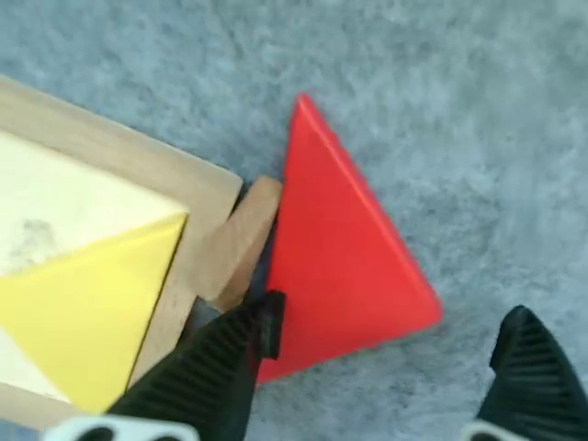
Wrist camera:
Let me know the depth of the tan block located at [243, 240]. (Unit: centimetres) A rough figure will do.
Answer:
About 10 cm.
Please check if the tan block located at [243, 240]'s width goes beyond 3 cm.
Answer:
No.
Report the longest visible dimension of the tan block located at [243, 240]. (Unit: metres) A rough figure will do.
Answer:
About 0.03 m.
